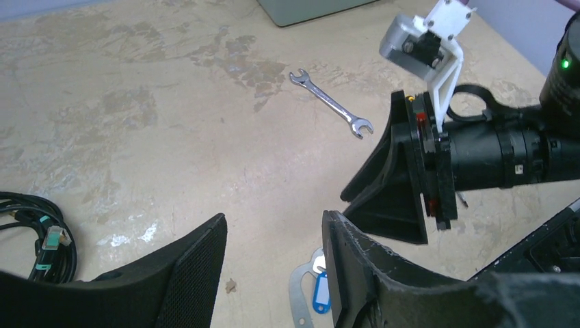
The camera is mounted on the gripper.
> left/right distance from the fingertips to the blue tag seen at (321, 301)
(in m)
About 0.04 m right.
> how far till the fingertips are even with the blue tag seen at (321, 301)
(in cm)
Around 3 cm forward.
